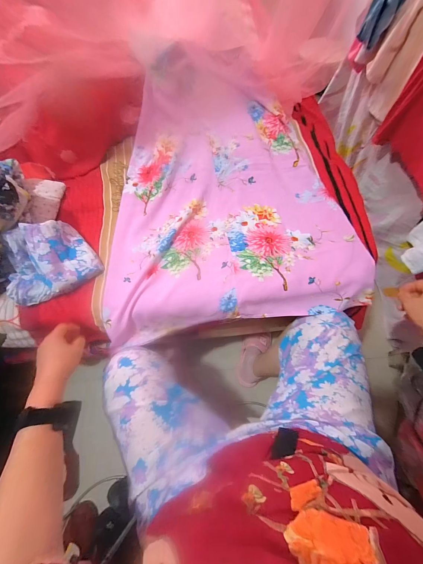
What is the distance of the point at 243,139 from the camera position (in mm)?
586

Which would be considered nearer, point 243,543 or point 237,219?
point 243,543

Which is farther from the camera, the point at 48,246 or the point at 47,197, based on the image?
the point at 47,197

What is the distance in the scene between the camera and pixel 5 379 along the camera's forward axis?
0.69 metres

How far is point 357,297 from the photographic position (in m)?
0.54

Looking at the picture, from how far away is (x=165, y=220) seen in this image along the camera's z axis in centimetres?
60.2

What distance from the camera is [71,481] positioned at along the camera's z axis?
1.133 feet

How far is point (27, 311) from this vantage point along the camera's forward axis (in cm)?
52.0

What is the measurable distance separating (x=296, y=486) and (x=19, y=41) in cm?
108.0

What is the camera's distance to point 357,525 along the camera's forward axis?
21.3 centimetres

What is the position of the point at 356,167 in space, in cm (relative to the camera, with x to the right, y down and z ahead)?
(59.5, -46.7, 96.7)

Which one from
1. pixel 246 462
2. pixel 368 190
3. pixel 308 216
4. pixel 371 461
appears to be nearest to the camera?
pixel 246 462

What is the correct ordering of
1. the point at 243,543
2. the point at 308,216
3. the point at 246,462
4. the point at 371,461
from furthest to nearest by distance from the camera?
the point at 308,216 > the point at 371,461 > the point at 246,462 > the point at 243,543

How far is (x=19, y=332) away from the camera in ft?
1.76

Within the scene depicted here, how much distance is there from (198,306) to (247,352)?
412 millimetres

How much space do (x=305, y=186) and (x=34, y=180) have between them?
2.222ft

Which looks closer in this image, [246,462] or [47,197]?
[246,462]

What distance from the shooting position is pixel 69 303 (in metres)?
0.52

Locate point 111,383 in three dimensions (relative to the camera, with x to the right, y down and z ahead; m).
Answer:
(-0.189, 0.192, 0.448)

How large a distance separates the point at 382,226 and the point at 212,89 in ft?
2.45

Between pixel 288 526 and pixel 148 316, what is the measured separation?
39.8 centimetres

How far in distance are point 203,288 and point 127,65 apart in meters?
0.65

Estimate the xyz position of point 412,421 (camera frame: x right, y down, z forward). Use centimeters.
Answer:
(50.8, 35.4, 59.8)
